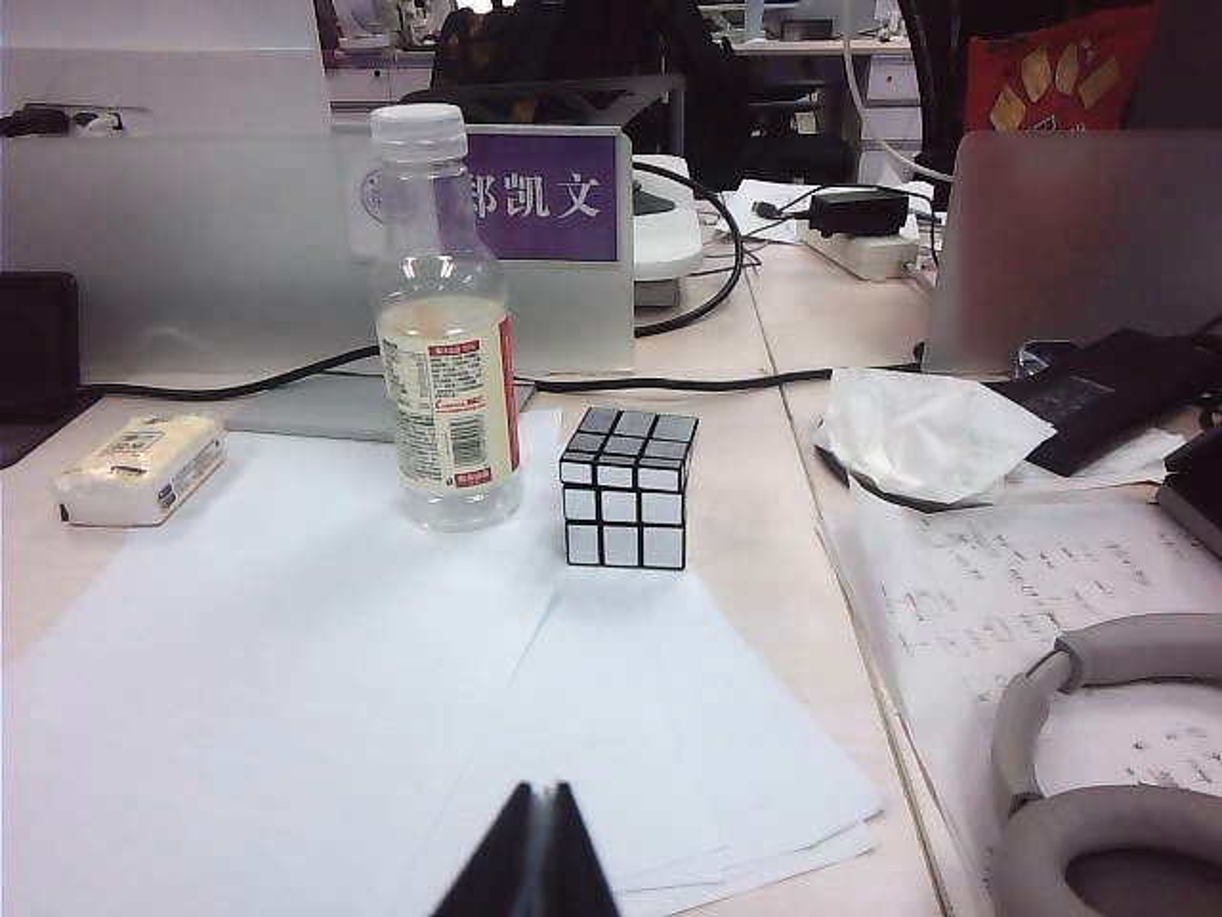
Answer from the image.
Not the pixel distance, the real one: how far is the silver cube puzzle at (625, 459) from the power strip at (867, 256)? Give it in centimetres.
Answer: 50.4 cm
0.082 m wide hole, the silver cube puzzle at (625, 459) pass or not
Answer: Yes
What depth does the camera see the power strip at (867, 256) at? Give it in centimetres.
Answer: 80.8 cm
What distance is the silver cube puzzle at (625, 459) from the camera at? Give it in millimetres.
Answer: 399 mm
